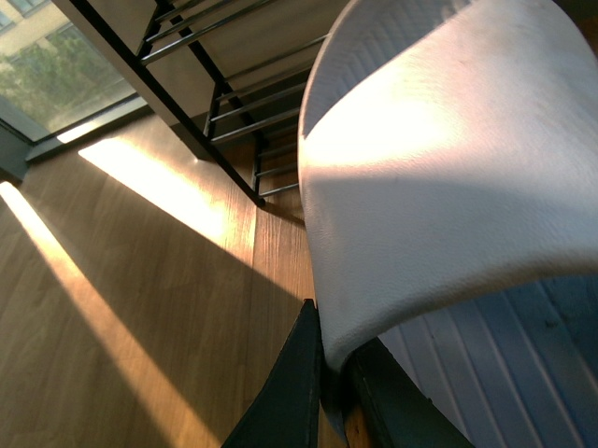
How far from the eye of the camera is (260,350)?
0.60 m

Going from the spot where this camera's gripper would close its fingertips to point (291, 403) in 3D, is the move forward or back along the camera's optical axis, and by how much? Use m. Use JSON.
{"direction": "back", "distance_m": 0.037}

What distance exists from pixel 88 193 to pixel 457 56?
1.22 m

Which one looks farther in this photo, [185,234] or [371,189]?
[185,234]

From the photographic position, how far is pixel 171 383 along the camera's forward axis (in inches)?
25.19

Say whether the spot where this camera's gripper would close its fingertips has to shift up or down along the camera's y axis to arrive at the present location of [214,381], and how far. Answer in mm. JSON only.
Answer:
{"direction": "down", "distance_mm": 228}

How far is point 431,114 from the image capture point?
0.08 meters

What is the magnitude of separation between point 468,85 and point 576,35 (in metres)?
0.03

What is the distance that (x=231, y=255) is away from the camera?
73.0cm

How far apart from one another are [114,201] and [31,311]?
1.105ft

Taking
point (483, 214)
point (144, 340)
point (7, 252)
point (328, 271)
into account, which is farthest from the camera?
point (7, 252)

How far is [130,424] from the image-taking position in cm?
62.9

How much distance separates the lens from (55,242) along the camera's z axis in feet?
3.38

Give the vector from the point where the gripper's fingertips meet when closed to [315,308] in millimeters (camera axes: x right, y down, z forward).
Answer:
(-4, -4, -15)

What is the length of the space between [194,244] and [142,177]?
0.36 m

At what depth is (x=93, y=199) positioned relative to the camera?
1075mm

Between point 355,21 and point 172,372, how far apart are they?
2.193ft

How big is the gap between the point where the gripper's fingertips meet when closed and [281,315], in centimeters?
53.3

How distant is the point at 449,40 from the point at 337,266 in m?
0.06

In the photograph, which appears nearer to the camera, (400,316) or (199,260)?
(400,316)

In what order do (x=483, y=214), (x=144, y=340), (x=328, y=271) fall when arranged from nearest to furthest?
(x=483, y=214) → (x=328, y=271) → (x=144, y=340)

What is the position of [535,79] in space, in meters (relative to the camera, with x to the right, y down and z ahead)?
(0.048, -0.030, 0.074)

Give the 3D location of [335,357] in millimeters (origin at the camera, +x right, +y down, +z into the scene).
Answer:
(8, 27, 76)

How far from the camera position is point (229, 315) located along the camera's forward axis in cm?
66.1

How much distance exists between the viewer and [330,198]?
0.299ft

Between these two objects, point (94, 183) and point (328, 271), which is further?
point (94, 183)

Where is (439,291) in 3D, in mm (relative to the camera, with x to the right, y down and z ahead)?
(24, 11, 64)
